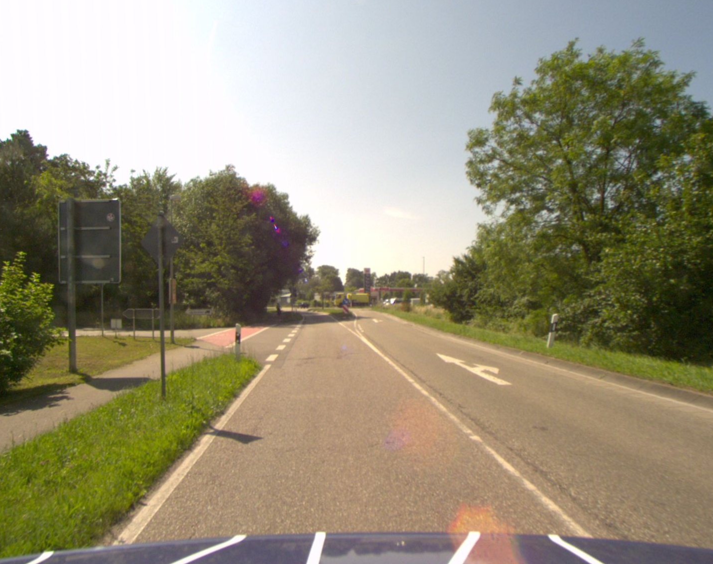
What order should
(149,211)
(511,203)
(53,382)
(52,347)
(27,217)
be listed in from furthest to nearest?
(149,211) > (27,217) > (511,203) > (53,382) > (52,347)

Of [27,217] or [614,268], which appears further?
[27,217]

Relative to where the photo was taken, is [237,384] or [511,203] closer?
[237,384]

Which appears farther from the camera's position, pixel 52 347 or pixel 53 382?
pixel 53 382

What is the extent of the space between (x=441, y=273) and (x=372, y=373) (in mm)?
22423

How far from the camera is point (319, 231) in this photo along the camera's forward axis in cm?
4764

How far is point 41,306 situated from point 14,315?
34.8 inches

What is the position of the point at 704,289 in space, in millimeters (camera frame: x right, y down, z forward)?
(8145, 212, 11480)

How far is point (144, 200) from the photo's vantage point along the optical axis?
1388 inches

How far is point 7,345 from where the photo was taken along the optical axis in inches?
303

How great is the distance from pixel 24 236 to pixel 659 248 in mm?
33243

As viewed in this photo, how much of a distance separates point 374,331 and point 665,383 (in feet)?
53.1

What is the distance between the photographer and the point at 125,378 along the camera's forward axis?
10.8 m

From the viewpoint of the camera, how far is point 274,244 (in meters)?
43.6

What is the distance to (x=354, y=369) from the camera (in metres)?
10.9

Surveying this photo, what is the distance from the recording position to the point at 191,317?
29.7 metres

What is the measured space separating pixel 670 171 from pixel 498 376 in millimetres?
6573

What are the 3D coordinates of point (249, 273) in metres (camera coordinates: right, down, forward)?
(-9.16, -0.66, 37.61)

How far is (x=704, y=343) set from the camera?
11.6 m

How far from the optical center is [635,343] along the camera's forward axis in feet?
39.0

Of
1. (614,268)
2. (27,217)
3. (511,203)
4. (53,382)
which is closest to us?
(53,382)

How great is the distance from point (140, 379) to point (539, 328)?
1505 cm

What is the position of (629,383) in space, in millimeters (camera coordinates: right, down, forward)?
(4623, 1760, 8119)
